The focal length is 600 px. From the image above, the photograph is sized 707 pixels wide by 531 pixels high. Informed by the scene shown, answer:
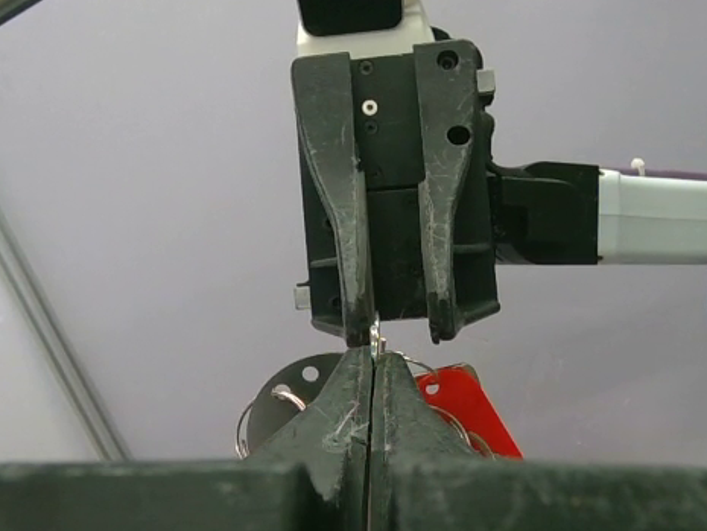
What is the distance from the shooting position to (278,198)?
0.771 meters

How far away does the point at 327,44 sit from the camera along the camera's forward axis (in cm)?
24.7

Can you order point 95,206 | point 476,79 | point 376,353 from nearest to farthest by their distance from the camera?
point 376,353
point 476,79
point 95,206

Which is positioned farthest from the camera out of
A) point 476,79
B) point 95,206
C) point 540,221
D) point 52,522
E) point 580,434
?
point 95,206

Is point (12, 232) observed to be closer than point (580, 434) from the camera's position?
No

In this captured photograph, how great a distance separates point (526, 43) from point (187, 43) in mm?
408

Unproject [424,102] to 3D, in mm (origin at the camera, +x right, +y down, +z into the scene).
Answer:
(25, -56, 209)

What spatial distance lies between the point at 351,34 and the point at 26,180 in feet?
2.481

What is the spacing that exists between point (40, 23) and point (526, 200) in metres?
0.746

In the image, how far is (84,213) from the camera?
84.2 cm

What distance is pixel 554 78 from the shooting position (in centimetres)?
65.6

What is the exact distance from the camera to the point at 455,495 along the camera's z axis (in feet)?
0.108

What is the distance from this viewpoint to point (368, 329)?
0.155 meters

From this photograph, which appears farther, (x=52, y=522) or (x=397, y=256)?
(x=397, y=256)

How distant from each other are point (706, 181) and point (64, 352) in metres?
0.851

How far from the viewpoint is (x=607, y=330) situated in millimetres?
709

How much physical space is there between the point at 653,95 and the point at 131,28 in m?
0.627

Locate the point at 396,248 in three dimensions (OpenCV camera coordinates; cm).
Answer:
(1.6, -0.6, 22.7)

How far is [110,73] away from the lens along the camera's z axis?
0.789m

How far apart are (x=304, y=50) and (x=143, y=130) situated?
0.611 m

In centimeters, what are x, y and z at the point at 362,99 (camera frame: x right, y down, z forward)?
(0.4, -6.2, 22.8)

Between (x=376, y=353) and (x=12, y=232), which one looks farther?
(x=12, y=232)

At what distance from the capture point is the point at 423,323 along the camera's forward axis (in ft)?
2.492
